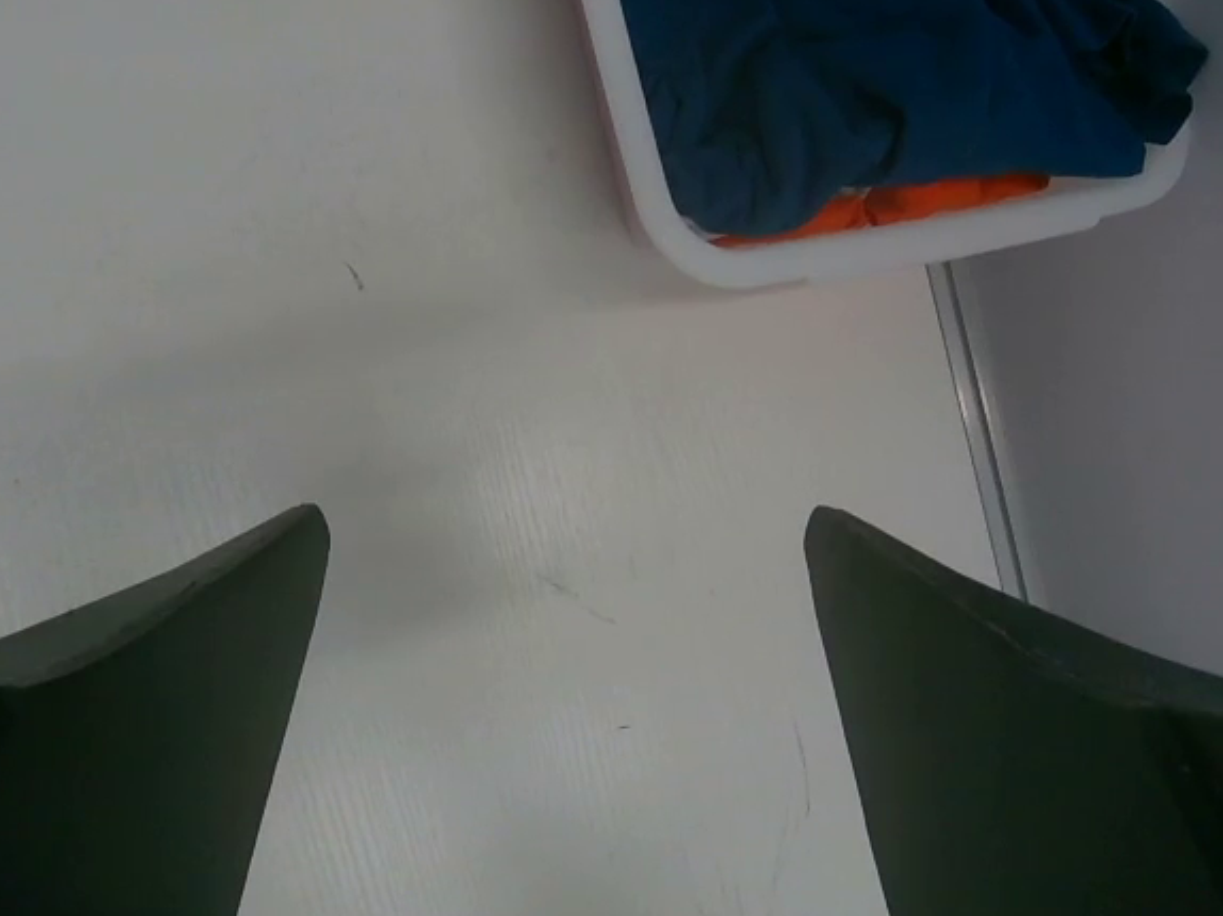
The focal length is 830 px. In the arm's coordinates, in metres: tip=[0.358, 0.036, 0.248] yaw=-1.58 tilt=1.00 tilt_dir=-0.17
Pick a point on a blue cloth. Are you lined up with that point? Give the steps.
Blue cloth: at (821, 56)
Where the gripper would land if lowered vertically: (439, 529)
Offset right in the image ≈ 0.130 m
Offset up in the image ≈ 0.179 m
Image right, in the arm's axes = (cos(yaw), sin(yaw)) = (cos(-1.58), sin(-1.58)) = (-0.009, -1.000)
Image up, in the arm's axes = (-sin(yaw), cos(yaw)) = (1.000, -0.009)
Move = offset right · image right + offset up · image up = 0.130 · (-0.009, -1.000) + 0.179 · (1.000, -0.009) = (0.178, -0.132) m
Goal = tip + move = (0.358, 0.036) + (0.178, -0.132) = (0.536, -0.096) m
Length of the move = √(0.178² + (-0.132)²) = 0.222 m
Lined up (within 0.02 m)? 0.222 ≥ 0.02, so no
